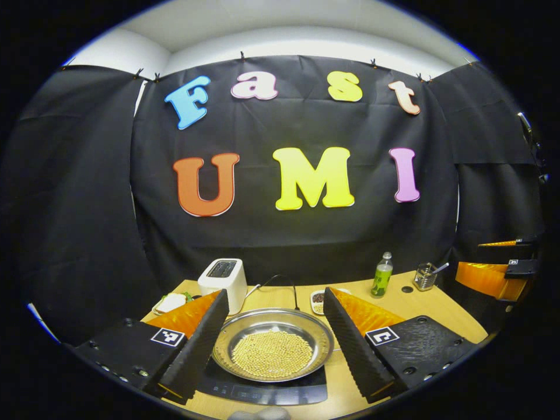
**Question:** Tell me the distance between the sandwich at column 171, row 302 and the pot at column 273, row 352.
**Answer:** 16.7 inches

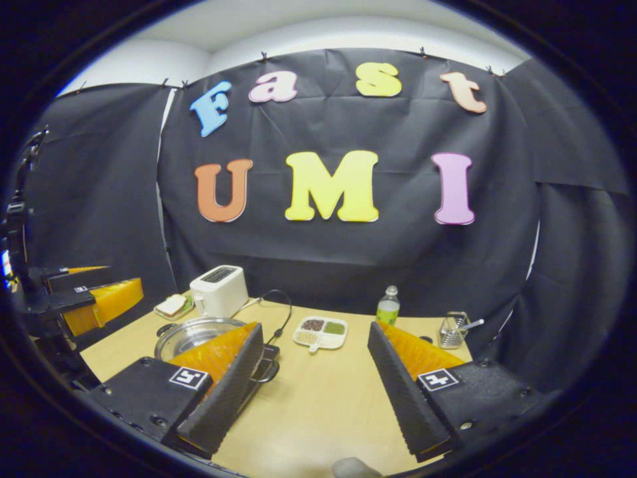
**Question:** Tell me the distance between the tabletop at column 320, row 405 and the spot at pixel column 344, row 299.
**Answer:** 21.3 inches

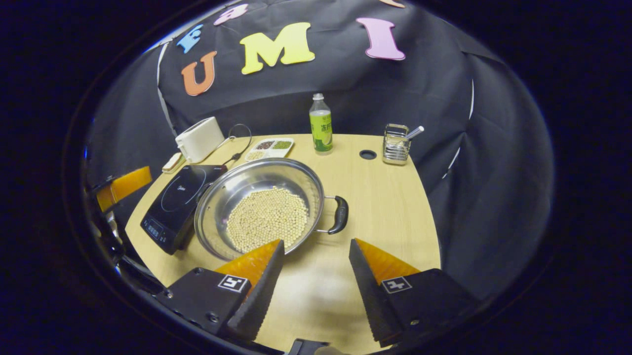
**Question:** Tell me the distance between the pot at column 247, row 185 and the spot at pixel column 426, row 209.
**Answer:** 17.4 inches

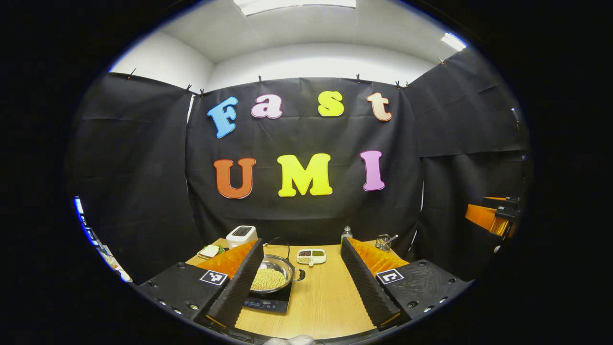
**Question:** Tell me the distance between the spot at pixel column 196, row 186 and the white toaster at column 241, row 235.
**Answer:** 22.7 inches

